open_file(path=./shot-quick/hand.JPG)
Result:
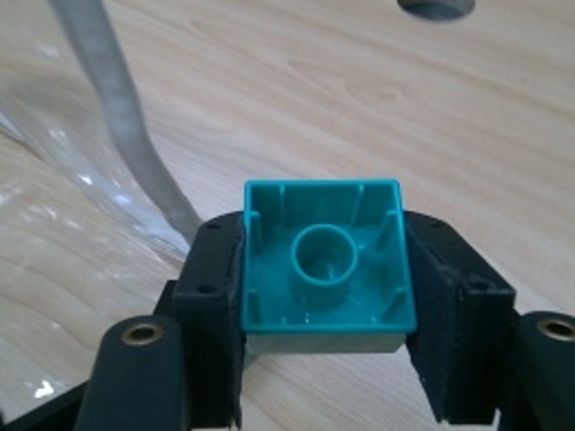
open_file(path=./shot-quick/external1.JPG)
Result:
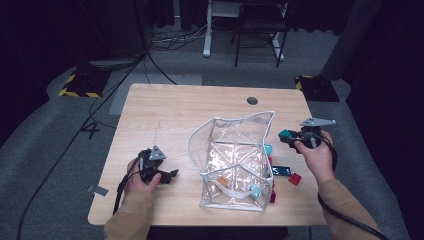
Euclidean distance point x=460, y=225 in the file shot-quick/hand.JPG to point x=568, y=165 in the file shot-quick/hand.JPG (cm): 6.6
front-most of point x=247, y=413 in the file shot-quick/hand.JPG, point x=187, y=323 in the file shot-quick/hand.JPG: point x=187, y=323 in the file shot-quick/hand.JPG
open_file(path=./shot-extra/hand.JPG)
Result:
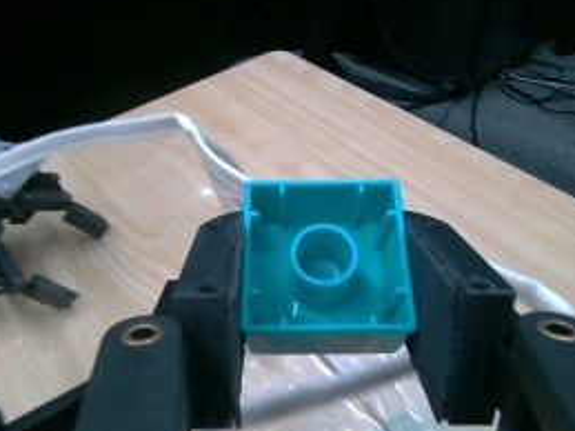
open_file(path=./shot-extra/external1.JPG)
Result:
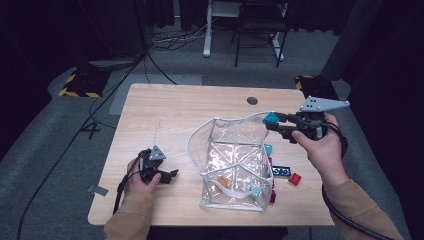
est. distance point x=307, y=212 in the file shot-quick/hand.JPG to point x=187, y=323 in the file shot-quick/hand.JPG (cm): 4.7
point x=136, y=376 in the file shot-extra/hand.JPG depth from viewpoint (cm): 6.0
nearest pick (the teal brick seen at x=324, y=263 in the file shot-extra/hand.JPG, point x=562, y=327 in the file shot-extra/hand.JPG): point x=562, y=327 in the file shot-extra/hand.JPG
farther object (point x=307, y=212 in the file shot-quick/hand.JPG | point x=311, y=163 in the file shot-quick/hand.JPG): point x=311, y=163 in the file shot-quick/hand.JPG
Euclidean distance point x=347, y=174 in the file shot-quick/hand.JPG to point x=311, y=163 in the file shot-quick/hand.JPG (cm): 1.8
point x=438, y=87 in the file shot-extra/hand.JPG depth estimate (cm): 176.1
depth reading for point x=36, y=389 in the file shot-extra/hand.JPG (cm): 35.2
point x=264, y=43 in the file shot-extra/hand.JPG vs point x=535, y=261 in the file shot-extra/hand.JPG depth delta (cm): 127.8
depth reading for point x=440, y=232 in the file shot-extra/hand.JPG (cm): 9.4
